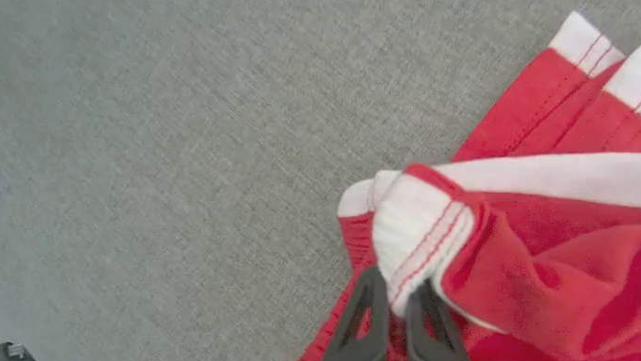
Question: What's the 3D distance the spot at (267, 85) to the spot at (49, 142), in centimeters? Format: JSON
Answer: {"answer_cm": 11.3}

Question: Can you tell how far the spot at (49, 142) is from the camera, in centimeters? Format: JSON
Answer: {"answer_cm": 23.0}

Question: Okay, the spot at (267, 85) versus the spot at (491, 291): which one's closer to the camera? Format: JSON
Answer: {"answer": "spot at (491, 291)"}

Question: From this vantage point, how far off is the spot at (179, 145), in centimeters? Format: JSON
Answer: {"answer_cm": 20.1}

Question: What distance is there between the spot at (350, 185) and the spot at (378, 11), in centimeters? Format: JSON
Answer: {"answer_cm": 6.8}

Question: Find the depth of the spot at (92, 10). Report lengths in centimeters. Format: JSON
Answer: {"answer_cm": 23.2}

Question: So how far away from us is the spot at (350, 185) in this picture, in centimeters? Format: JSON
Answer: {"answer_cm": 16.8}

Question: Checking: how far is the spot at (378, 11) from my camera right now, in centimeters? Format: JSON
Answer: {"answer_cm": 18.2}

